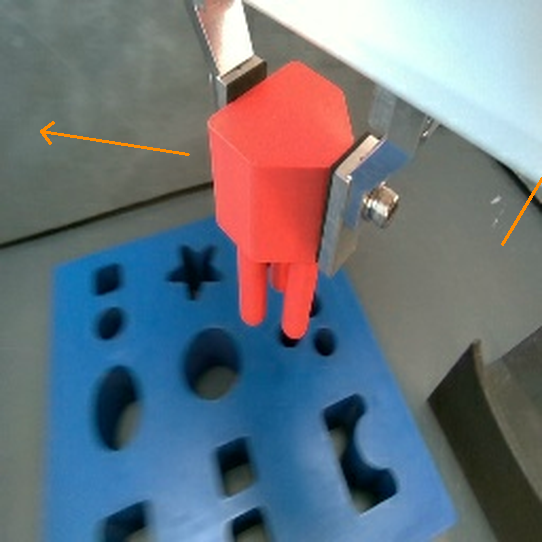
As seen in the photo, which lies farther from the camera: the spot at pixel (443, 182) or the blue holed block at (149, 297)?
spot at pixel (443, 182)
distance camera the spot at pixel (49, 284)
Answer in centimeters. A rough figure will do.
32
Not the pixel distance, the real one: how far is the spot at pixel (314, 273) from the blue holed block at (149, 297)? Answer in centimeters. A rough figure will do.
15
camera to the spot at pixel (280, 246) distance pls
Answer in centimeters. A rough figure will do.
14
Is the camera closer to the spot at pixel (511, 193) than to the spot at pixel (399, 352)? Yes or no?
no
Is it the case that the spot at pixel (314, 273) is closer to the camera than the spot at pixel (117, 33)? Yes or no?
yes
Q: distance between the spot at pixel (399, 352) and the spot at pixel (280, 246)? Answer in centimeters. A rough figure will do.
20
